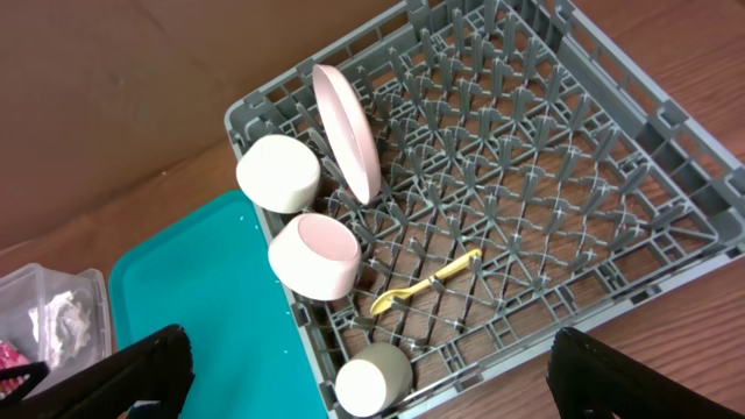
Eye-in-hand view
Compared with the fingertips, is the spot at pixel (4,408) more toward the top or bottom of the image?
bottom
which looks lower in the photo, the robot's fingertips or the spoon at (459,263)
the robot's fingertips
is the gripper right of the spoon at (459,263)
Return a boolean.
false
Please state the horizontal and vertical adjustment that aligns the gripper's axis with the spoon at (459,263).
0.110 metres right, then 0.187 metres down
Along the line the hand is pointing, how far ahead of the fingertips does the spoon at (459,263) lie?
0.327 metres
